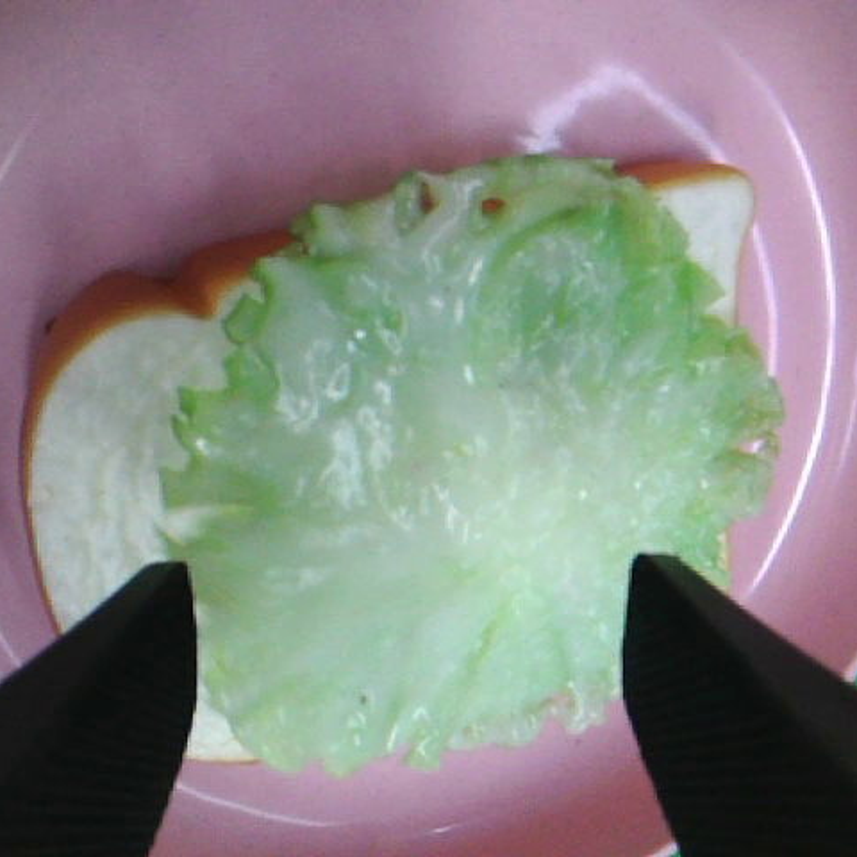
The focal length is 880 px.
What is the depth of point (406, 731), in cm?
16.9
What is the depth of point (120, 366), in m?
0.14
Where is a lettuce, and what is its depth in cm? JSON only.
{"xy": [484, 400], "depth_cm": 15.1}
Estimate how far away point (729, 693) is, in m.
0.09
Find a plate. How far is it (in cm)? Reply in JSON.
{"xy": [47, 143], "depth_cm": 13.0}
